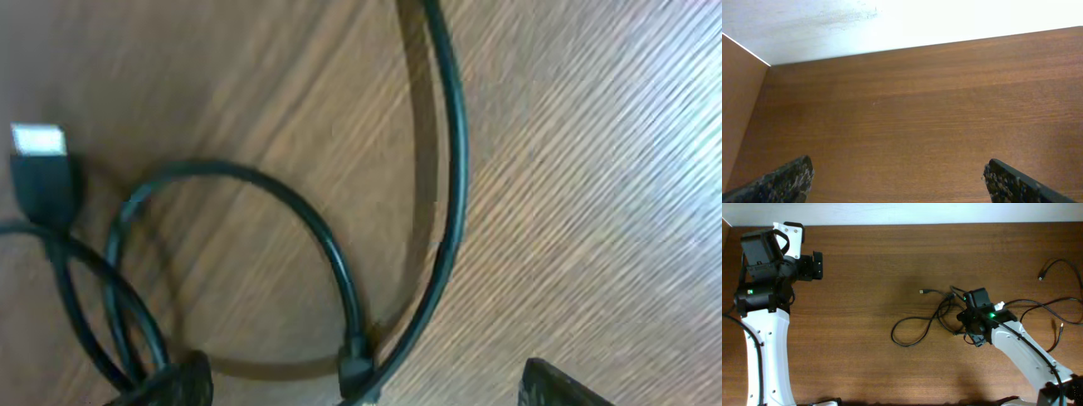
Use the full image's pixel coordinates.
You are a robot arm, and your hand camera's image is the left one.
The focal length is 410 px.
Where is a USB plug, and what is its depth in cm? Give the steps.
Location: (39, 158)
Opposite edges: (46, 125), (46, 225)
Size in pixels = 225 - 125 = 100 px
Physical size ~ 4.0 cm
Distance from the camera = focal length * physical size / size in pixels = 410 * 4.0 / 100 = 16.4 cm
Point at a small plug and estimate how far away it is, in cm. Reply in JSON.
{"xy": [355, 373], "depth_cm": 15.7}
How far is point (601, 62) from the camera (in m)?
0.12
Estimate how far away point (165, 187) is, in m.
0.17
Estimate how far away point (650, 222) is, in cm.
12.8
